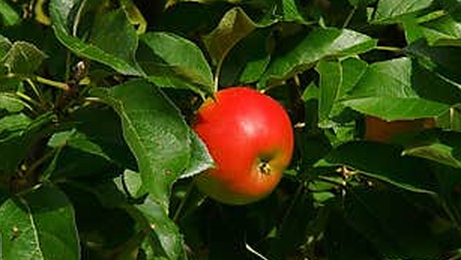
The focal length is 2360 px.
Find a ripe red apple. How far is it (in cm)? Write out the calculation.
Pixel: (244, 145)
Edge pixels: (241, 203), (245, 87)
Size in pixels = √((245 − 241)² + (203 − 87)²) = 116 px
Actual size ≈ 6.5 cm
Distance = focal length × actual size ÷ size in pixels = 2360 × 6.5 ÷ 116 = 132.2 cm
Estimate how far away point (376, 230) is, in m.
1.43
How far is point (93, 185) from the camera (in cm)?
133.8
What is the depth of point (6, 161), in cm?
128.8
